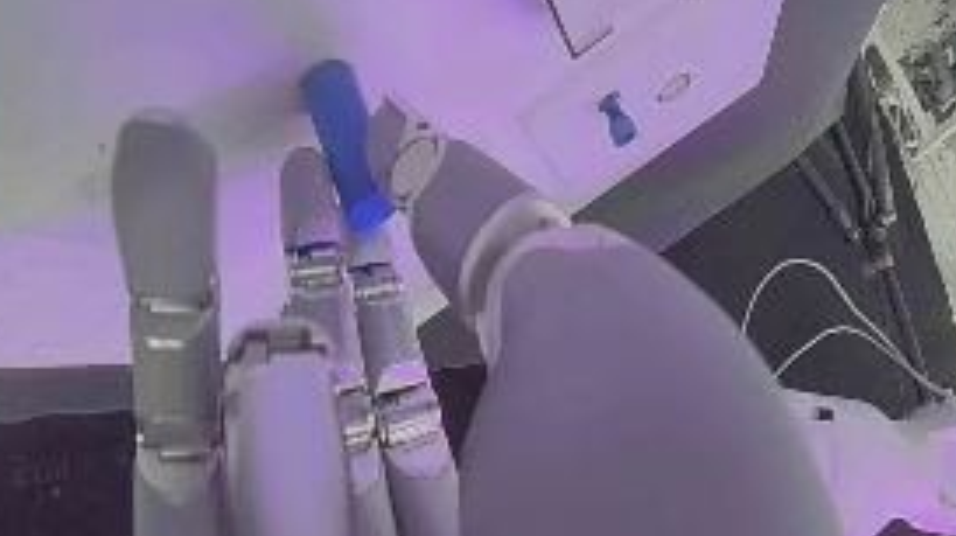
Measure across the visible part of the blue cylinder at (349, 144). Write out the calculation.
True span ≈ 4.6 cm
Opposite edges: (322, 63), (376, 225)
Span in pixels = sqrt((376 - 322)^2 + (225 - 63)^2) = 171 px
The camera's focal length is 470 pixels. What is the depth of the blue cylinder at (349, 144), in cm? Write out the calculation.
Depth = focal length * true span / span in pixels = 470 * 4.6 / 171 = 12.6 cm
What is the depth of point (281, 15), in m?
0.115
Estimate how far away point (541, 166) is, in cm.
26.0
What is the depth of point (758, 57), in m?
0.274
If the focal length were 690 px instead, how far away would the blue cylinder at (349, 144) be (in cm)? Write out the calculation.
Depth = focal length * true span / span in pixels = 690 * 4.6 / 171 = 18.6 cm
